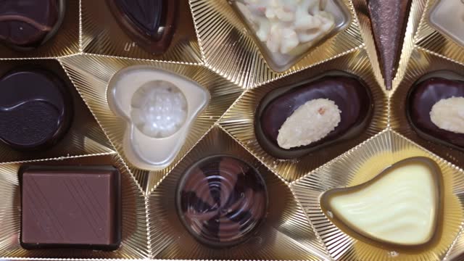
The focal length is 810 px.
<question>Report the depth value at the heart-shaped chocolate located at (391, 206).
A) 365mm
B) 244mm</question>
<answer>B) 244mm</answer>
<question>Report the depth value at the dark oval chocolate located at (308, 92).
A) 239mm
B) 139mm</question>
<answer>A) 239mm</answer>
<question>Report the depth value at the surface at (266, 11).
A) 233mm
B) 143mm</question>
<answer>A) 233mm</answer>
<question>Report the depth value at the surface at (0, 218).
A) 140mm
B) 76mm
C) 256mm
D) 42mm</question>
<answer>C) 256mm</answer>
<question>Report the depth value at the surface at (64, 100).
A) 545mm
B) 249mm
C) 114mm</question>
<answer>B) 249mm</answer>
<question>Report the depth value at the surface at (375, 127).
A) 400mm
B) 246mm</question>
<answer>B) 246mm</answer>
